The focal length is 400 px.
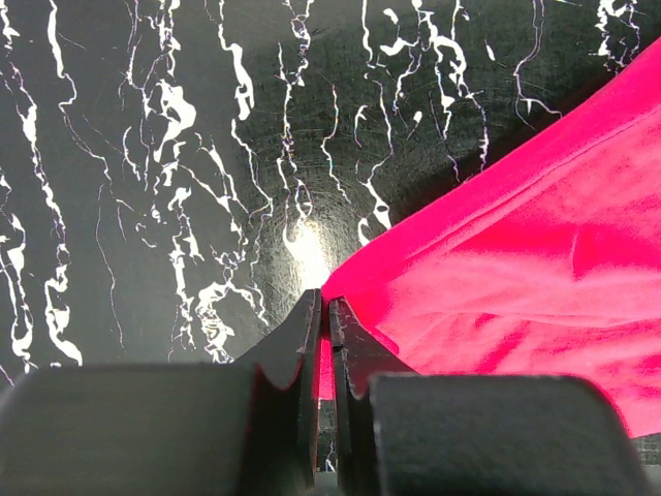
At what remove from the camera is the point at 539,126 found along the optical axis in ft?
0.847

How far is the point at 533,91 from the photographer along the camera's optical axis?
0.256m

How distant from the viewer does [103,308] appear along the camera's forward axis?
0.324 meters

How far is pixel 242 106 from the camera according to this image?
286 mm

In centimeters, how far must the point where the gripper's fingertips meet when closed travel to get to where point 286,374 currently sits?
7.5

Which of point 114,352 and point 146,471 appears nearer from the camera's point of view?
point 146,471

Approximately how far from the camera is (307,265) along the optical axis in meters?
0.293

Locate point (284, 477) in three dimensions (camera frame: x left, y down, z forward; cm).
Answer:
(0.8, 3.6, 6.3)

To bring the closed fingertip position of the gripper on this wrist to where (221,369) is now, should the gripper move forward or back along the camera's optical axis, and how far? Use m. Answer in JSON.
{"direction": "back", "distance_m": 0.115}

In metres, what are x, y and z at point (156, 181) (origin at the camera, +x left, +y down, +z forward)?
(0.133, -0.053, 0.303)

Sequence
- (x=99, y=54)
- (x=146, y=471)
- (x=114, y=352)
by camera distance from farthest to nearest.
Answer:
1. (x=114, y=352)
2. (x=99, y=54)
3. (x=146, y=471)

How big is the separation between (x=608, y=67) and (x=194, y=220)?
0.295 metres

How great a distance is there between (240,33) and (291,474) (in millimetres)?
290

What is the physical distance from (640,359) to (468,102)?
0.653 ft

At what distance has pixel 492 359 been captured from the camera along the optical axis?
27.0 centimetres

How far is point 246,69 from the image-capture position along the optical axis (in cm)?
28.2

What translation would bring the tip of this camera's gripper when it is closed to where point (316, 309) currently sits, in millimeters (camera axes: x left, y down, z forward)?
(3, -2, -25)

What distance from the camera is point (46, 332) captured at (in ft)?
1.101

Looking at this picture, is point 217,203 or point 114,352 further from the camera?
point 114,352

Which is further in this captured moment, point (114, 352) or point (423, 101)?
point (114, 352)

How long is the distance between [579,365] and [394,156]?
18.5cm

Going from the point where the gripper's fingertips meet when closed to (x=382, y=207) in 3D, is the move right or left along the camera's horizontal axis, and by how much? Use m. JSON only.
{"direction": "right", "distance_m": 0.037}

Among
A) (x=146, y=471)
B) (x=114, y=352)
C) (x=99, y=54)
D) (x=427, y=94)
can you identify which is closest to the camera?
(x=146, y=471)

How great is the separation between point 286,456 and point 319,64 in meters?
0.266

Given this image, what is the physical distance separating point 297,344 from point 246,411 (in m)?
0.055

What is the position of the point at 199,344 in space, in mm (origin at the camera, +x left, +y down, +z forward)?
(104, 73, 315)

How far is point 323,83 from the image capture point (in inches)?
10.83
